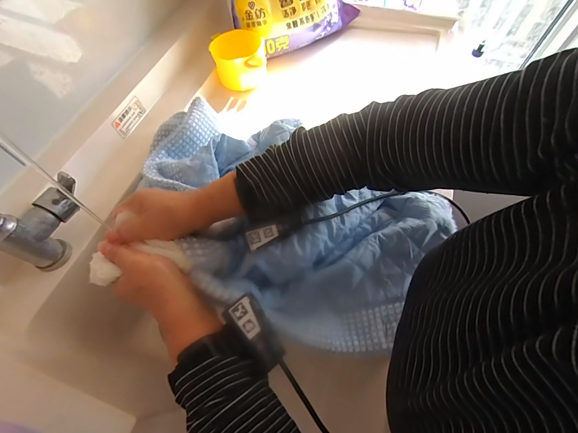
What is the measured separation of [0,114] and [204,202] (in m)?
0.458

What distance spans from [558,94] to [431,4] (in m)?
0.840

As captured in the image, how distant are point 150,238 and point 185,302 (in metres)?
0.081

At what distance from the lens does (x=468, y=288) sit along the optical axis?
21.0 cm

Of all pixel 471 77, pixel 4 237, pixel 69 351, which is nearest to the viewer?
pixel 4 237

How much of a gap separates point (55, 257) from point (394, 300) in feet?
1.521

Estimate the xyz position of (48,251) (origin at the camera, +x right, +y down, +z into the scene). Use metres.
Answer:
(-0.324, 0.048, 0.386)

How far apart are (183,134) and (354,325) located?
0.380m

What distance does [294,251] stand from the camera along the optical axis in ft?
1.151

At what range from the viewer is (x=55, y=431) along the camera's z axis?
28.1 cm

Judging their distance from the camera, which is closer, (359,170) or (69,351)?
(359,170)

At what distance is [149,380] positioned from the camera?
45.4cm

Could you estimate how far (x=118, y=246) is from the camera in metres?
0.301

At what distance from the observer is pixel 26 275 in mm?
410

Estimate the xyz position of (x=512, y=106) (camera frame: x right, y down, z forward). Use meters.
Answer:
(0.144, -0.071, 0.185)

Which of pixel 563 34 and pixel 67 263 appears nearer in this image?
pixel 67 263

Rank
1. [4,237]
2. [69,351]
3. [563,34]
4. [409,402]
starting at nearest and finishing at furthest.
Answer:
[409,402], [4,237], [69,351], [563,34]

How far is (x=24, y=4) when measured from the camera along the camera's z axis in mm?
812

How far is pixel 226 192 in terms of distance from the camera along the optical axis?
0.309 meters

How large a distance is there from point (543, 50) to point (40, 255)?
1202 mm

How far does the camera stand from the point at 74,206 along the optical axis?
0.407 metres

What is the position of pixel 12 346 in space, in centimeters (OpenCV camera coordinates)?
(-32.5, 15.2, 33.6)

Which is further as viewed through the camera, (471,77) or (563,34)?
(471,77)
